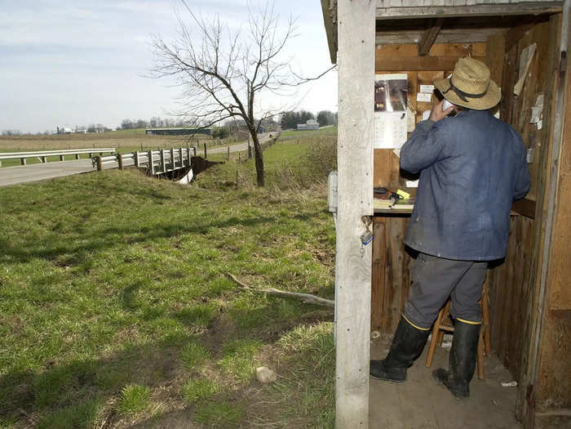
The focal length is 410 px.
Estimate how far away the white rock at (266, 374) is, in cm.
324.0
